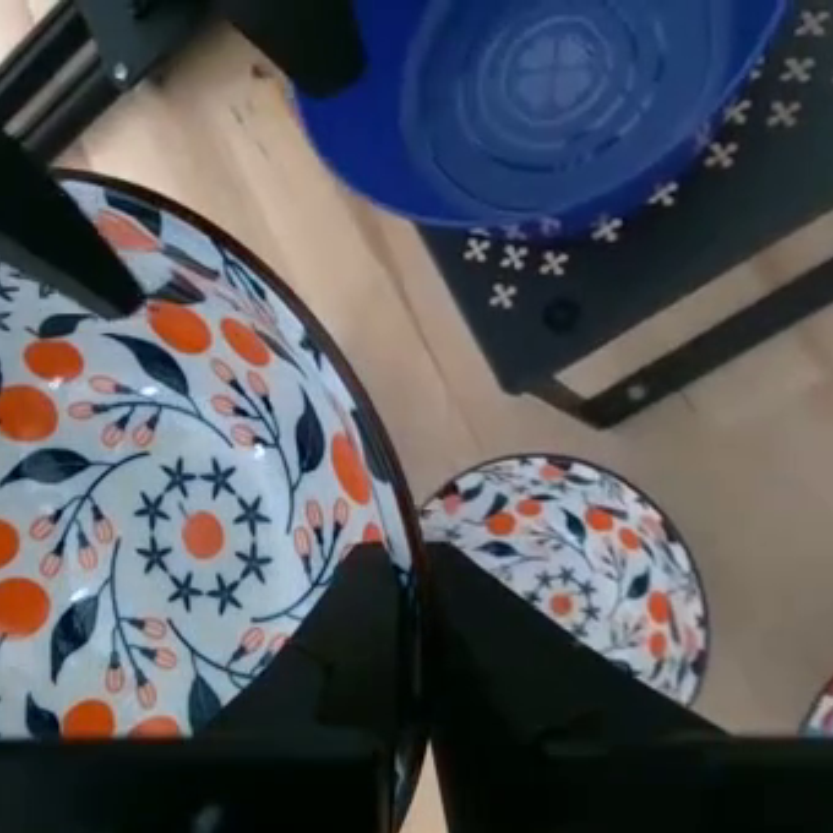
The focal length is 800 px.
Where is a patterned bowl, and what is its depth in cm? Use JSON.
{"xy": [559, 527], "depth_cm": 32.6}
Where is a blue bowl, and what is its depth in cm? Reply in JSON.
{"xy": [525, 111], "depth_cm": 22.1}
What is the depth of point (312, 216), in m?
0.418
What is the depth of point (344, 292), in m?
0.405
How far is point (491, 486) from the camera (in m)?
0.312
